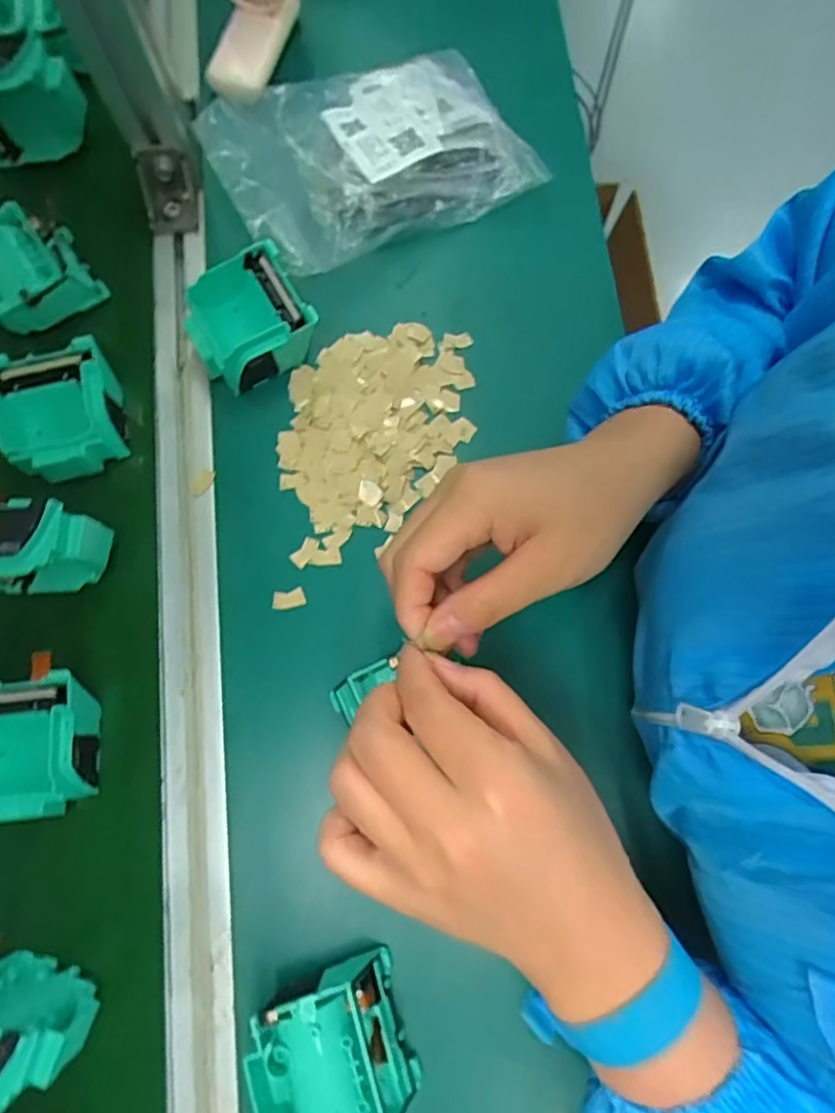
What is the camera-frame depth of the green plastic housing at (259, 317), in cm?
43.5
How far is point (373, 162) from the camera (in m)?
0.438
